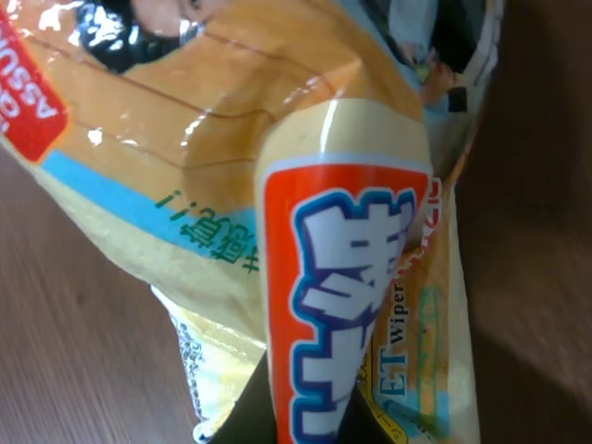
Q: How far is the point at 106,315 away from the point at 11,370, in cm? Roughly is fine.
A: Looks like 4 cm.
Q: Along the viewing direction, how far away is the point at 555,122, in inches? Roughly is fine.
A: Approximately 5 in.
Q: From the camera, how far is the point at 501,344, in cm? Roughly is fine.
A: About 12 cm.
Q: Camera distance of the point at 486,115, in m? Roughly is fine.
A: I'd estimate 0.12 m.
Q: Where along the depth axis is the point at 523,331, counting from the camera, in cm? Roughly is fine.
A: Roughly 12 cm from the viewpoint.
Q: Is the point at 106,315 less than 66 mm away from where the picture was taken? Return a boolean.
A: false
